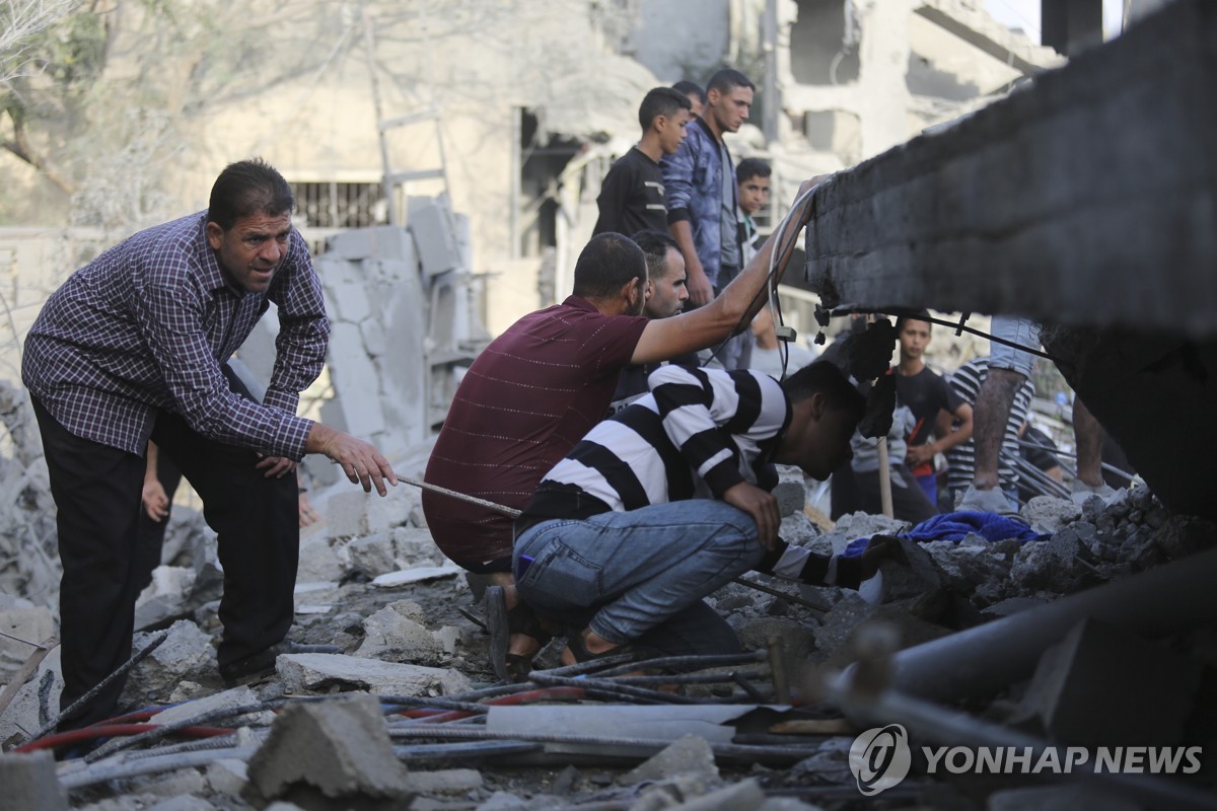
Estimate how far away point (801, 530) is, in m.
5.715
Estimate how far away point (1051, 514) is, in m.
5.764
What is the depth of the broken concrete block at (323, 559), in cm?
659.0
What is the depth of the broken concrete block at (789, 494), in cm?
616.0
